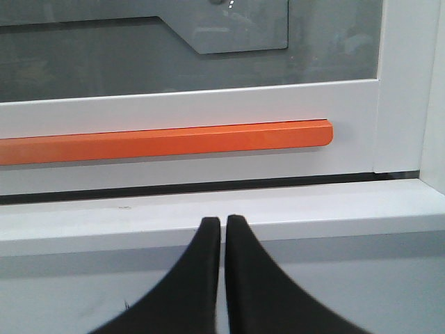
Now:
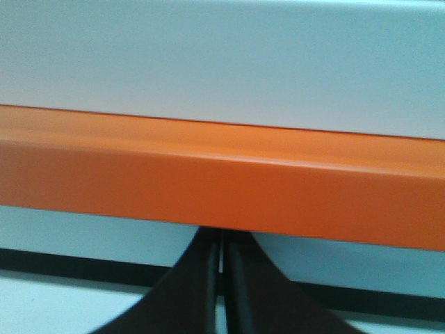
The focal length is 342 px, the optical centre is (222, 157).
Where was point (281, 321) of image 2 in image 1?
on the gripper
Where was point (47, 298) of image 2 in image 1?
[125, 199]
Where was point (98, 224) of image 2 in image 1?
[141, 170]
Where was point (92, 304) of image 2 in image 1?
[143, 199]
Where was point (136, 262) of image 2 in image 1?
[156, 184]
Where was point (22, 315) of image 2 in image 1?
[118, 204]
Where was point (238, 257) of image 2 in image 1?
on the gripper
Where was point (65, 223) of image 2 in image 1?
[128, 171]
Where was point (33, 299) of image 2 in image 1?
[119, 200]
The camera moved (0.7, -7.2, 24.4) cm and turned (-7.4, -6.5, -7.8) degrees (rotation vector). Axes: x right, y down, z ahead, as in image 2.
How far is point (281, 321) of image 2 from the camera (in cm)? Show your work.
Match in image 1: it moves with the camera, so can't triangulate
Depth ≈ 6.2 cm
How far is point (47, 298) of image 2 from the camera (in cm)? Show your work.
Match in image 1: (125, 199)
Lens distortion: small
Without the rotation = (125, 199) rotated by (7.4, 6.5, 7.8) degrees = (164, 144)
Shift in y = 144 - 298 = -154 px
Pixels from centre = 144 - 157 = -13 px
Depth = (focal length × move down - pixels from centre × move ahead) / shift = (342 × (-7.2) - (-13) × 24.4) / (-154) = (-2462.4 - (-317.2)) / (-154) = -2145.2 / (-154) = 13.9 cm
